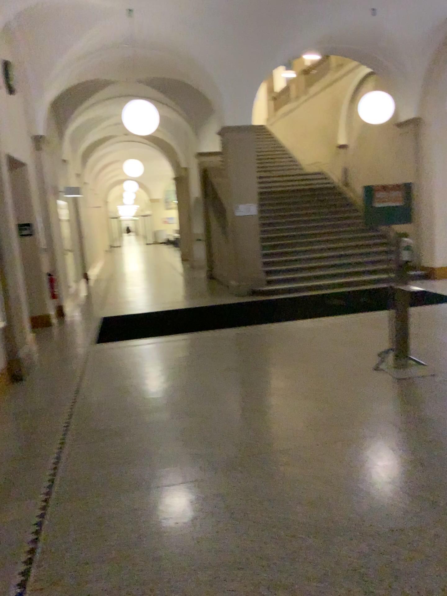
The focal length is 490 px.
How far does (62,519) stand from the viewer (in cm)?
276

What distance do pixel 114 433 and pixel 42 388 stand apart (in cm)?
153

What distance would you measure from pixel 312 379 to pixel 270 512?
7.12 ft

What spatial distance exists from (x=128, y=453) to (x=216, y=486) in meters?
0.80

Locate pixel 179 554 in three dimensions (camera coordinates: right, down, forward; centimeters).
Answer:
(-21, 128, 241)

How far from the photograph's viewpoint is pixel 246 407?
4199 mm

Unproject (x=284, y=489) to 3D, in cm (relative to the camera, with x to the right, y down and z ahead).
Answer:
(36, 116, 291)

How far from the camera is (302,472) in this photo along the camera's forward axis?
307cm

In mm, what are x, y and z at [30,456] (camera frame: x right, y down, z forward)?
(-1378, 1182, 3537)

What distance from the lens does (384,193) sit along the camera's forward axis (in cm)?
498

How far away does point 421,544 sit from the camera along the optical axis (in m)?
2.37

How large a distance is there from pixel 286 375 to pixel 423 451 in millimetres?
1861

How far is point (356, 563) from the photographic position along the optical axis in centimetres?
227

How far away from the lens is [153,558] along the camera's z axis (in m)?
2.39

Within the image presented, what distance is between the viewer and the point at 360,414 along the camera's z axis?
3857 mm

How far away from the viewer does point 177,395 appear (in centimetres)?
460
